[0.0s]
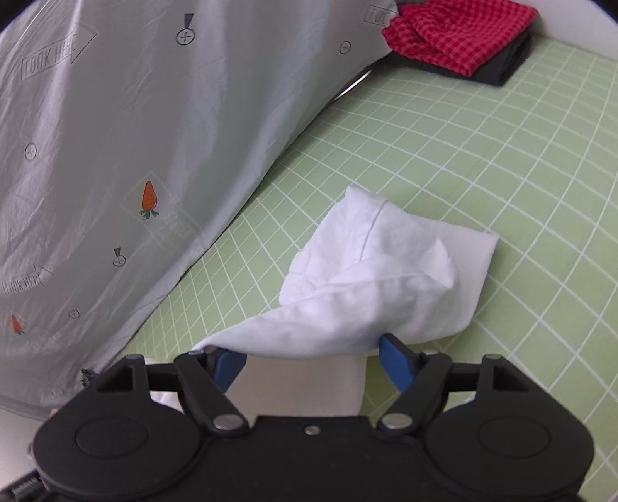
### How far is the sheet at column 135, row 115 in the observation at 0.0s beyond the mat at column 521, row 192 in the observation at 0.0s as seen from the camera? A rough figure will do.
About 9 cm further away.

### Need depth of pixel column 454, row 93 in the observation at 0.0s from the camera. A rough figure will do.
Around 34 cm.

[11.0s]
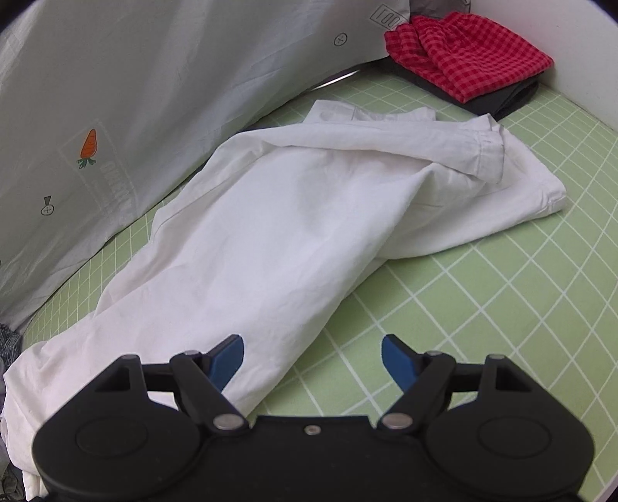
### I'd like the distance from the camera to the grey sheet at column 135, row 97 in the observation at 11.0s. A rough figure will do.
The grey sheet at column 135, row 97 in the observation at 11.0s sits about 28 cm away.

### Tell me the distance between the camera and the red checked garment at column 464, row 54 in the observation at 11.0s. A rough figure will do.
31 cm or so.

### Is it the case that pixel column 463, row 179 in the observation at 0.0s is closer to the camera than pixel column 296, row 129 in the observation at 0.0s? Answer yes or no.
Yes.

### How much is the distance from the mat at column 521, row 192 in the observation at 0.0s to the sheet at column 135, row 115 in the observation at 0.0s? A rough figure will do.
Roughly 50 cm in a straight line.

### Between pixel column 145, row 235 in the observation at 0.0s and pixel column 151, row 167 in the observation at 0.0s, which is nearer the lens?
Going with pixel column 151, row 167 in the observation at 0.0s.

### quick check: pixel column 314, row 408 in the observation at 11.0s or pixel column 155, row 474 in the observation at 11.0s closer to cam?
Pixel column 155, row 474 in the observation at 11.0s is closest.

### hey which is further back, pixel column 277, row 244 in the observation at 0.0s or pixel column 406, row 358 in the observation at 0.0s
That would be pixel column 277, row 244 in the observation at 0.0s.

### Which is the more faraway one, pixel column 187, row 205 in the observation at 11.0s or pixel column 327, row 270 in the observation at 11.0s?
pixel column 187, row 205 in the observation at 11.0s

